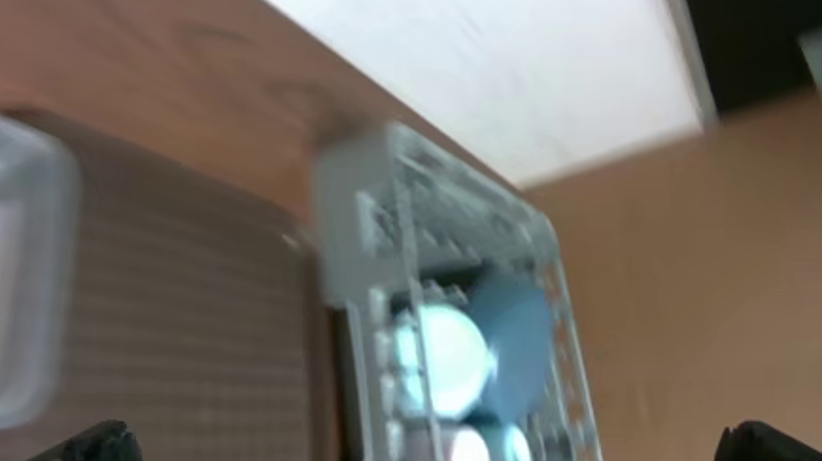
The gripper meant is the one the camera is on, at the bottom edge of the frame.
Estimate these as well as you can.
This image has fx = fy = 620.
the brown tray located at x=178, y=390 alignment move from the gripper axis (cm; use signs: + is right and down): [-17.2, 20.9]
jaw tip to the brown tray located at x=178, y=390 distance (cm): 37.7
